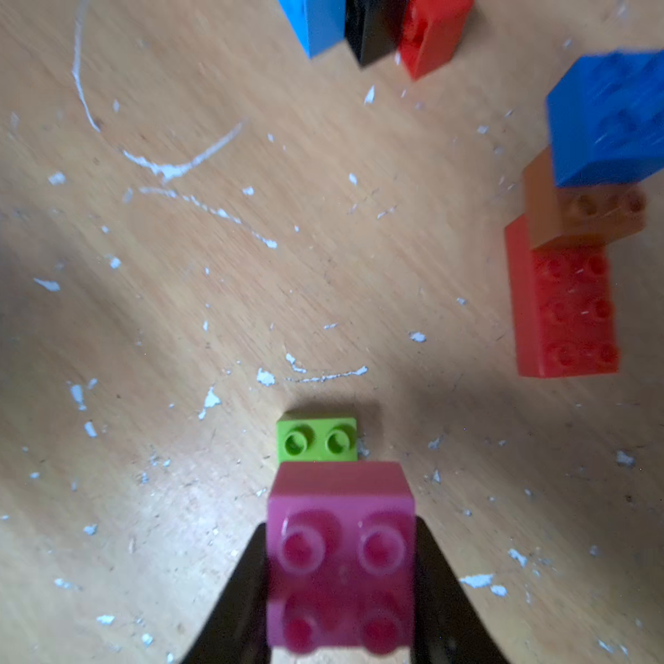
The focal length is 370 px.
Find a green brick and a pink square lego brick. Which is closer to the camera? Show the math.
Green brick: at (308, 439), depth ~ 14.4 cm
Pink square lego brick: at (341, 506), depth ~ 7.4 cm
Compare the depths: 7.4 < 14.4
Answer: pink square lego brick
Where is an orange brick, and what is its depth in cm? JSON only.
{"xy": [574, 215], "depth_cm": 13.1}
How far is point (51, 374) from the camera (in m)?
0.16
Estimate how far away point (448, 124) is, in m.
0.17
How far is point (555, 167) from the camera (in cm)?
13.0
